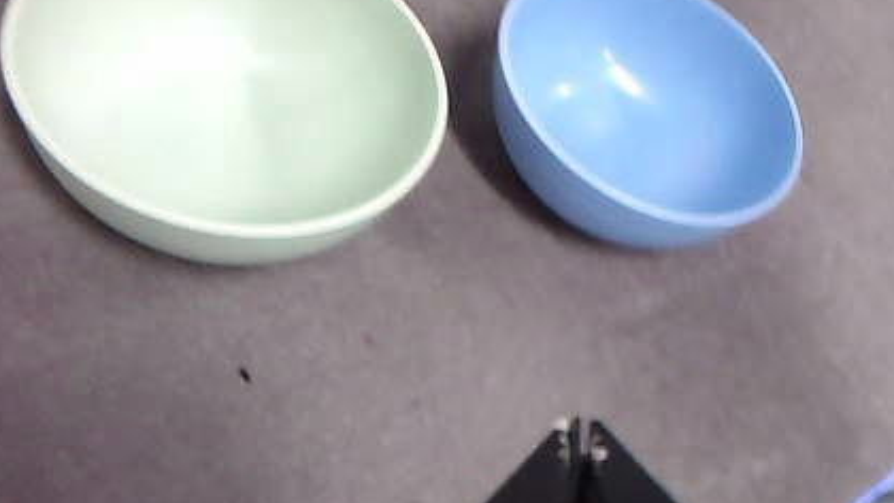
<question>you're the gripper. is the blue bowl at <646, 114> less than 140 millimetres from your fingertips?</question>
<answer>No.</answer>
